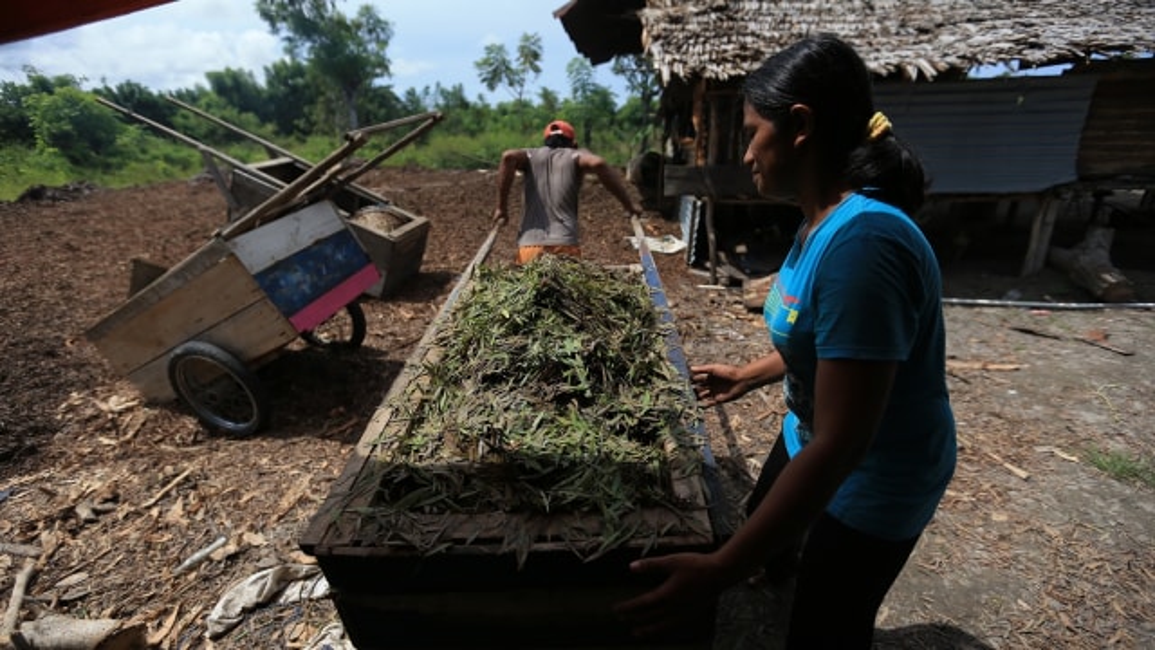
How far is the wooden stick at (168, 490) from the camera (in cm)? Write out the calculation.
Edge pixels: (141, 509), (194, 468)
True size ~ 43.6 cm
Size in pixels = sqrt((194 - 141)**2 + (509 - 468)**2) = 67 px
Focal length ~ 530 px
Depth = focal length * true size / size in pixels = 530 * 43.6 / 67 = 344.9 cm
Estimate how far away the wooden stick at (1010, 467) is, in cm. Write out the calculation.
Edge pixels: (985, 452), (1029, 478)
True size ~ 36.3 cm
Size in pixels = sqrt((1029 - 985)**2 + (478 - 452)**2) = 51 px
Depth = focal length * true size / size in pixels = 530 * 36.3 / 51 = 377.2 cm
